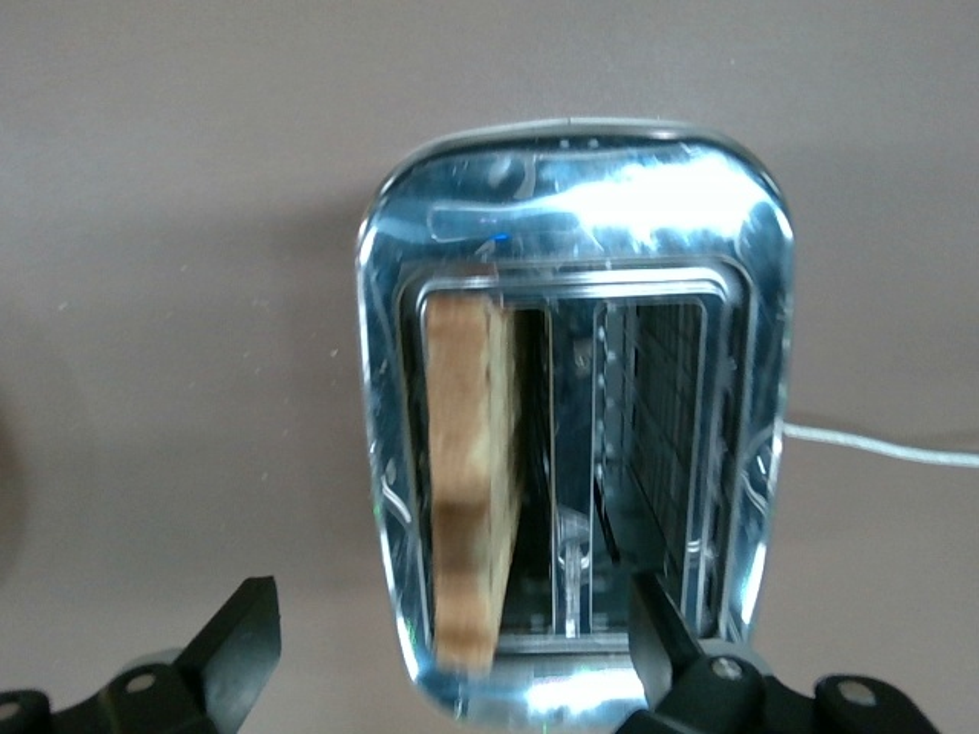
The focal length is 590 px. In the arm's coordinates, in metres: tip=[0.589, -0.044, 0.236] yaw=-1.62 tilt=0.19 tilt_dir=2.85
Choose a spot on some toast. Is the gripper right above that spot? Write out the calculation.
Toast: at (467, 490)
Going straight down, the gripper lands at: (459, 547)
Error right in the image: about 0.003 m
Error up in the image: about 0.019 m
Image right, in the arm's axes = (cos(yaw), sin(yaw)) = (cos(-1.62), sin(-1.62)) = (-0.049, -0.999)
Image up, in the arm's axes = (-sin(yaw), cos(yaw)) = (0.999, -0.049)
Move = error right * image right + error up * image up = 0.003 * (-0.049, -0.999) + 0.019 * (0.999, -0.049) = (0.019, -0.004) m
Goal = tip + move = (0.589, -0.044) + (0.019, -0.004) = (0.608, -0.048) m
Length of the move = sqrt(0.019^2 + (-0.004)^2) = 0.019 m
Lined up (within 0.02 m)? 0.019 < 0.02, so yes
